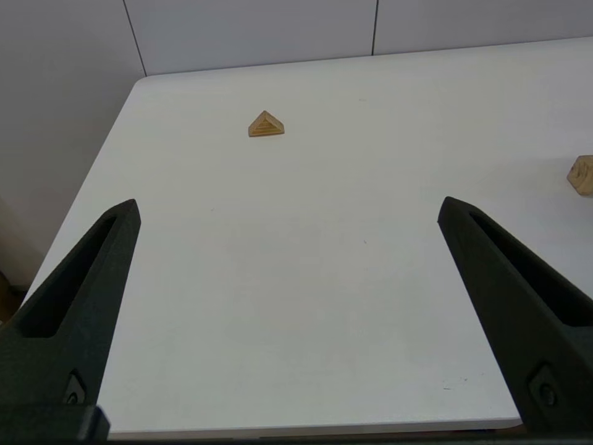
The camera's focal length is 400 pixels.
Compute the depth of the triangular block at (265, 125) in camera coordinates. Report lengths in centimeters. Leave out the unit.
52.5
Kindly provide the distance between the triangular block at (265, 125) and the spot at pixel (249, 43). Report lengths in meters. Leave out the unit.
0.232
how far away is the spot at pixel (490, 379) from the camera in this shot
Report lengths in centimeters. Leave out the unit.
29.1
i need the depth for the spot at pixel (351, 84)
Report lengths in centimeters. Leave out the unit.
62.7
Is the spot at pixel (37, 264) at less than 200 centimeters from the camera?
Yes.
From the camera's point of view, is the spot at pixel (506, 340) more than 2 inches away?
Yes.
